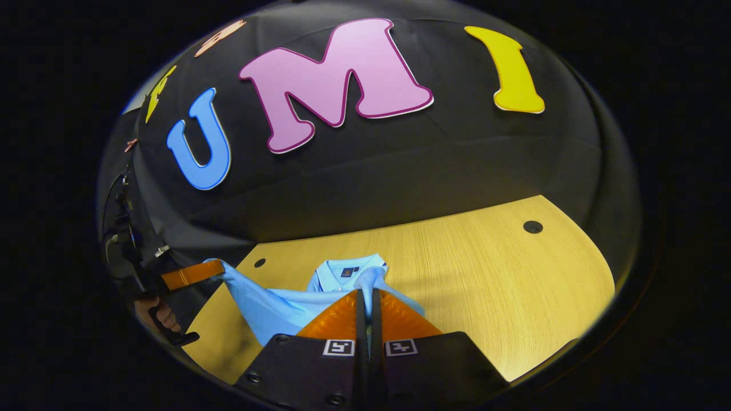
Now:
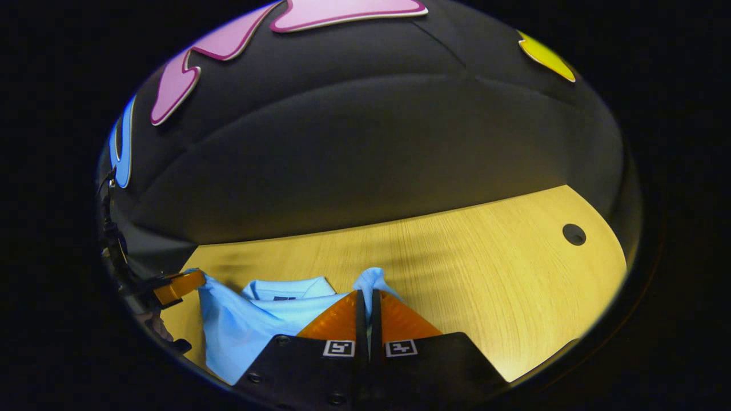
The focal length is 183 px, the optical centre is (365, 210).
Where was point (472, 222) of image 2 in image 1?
[463, 221]
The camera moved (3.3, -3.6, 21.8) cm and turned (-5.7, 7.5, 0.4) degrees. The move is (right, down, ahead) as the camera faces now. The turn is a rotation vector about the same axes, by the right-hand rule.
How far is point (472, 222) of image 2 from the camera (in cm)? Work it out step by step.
Same point in image 1: (463, 221)
Lens distortion: too large to triangulate
Depth by eye ≈ 25.6 cm
